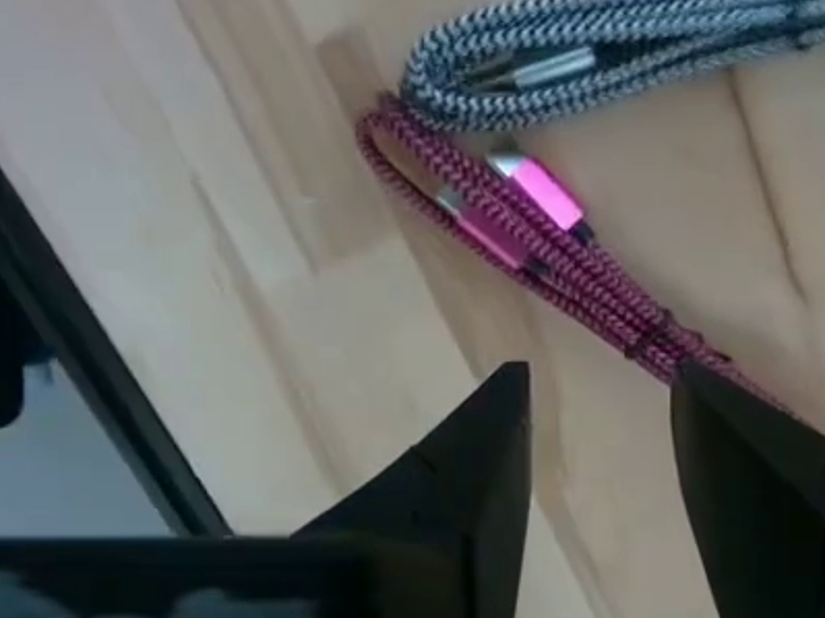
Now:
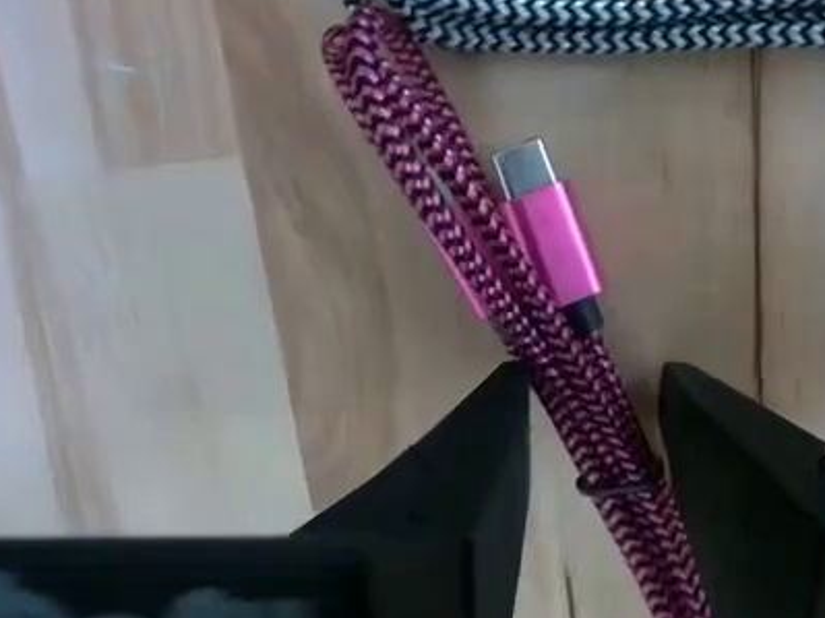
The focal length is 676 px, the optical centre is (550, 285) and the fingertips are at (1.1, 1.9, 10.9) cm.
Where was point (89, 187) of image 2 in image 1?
[304, 285]
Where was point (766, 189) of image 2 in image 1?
[760, 147]
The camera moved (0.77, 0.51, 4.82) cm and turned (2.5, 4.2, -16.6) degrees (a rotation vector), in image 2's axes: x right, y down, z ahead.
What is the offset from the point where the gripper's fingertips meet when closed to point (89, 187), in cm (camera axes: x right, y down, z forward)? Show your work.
Same point in image 1: (304, 285)
Lens distortion: small
Corrected for the turn = (304, 285) rotated by (-2.5, -4.2, 16.6) degrees = (254, 235)
Parallax in x = 254 - 89 = 165 px
Pixels from centre = 254 - 550 = -296 px
Depth = (focal length × move right - pixels from centre × move ahead) / parallax = (676 × 0.77 - (-296) × 4.82) / 165 = (520.52 - (-1426.72)) / 165 = 1947.24 / 165 = 11.8 cm
Right of the camera = (x - centre x) × depth / focal length = (89 - 550) × 11.8 / 676 = -8.0 cm
Down from the camera = (y - centre y) × depth / focal length = (187 - 285) × 11.8 / 676 = -1.7 cm
Offset = (right, down, depth) - fingertips = (-8.0, -1.7, 11.8) - (1.1, 1.9, 10.9) = (-9.1, -3.6, 0.9) cm
Between the fingers? no
